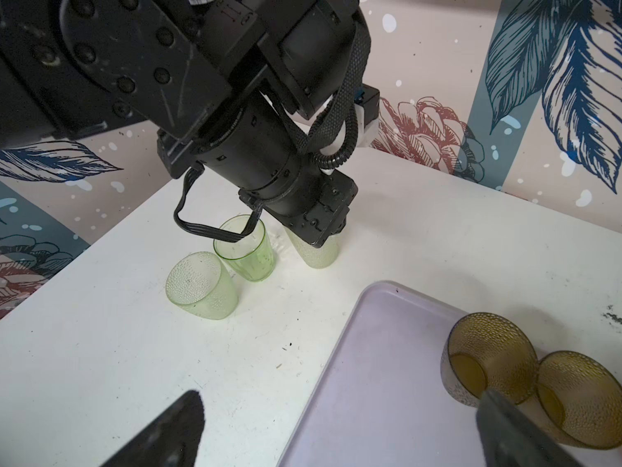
[request] left or right for the tray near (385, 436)
a) right b) left
[reply] a) right
[request] left or right for the glossy faceted amber tumbler near (489, 357)
a) left b) right
[reply] b) right
[request] Tell me whether the jaws would still fall short of the tray once pushed 6 centimeters along their axis.
a) Yes b) No
[reply] a) Yes
[request] wrist view, fingers at the tray, up or down?
a) up b) down
[reply] b) down
[request] The glossy faceted amber tumbler near (489, 357): still ahead of the fingertips after they advance 10 centimeters in the direction they face?
a) Yes b) No
[reply] a) Yes
